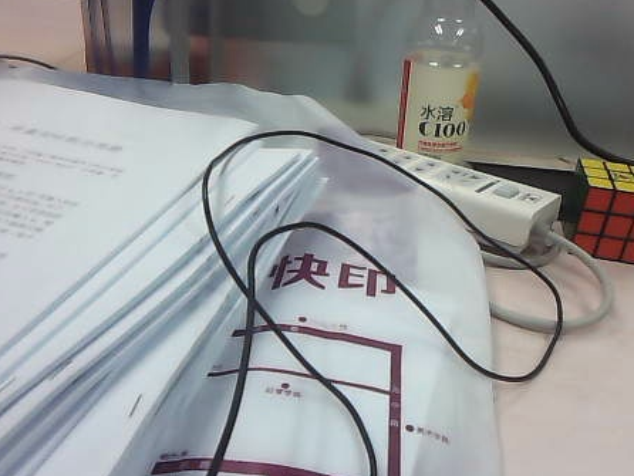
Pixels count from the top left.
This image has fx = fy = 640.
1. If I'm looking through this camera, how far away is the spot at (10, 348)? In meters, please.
0.239 meters
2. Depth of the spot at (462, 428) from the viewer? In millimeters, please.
300 millimeters
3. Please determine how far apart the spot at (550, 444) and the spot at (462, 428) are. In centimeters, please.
5.1 centimeters
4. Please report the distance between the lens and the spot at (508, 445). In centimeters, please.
31.1 centimeters
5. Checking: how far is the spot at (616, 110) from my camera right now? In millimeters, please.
644 millimeters
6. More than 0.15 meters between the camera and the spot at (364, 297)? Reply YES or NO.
YES
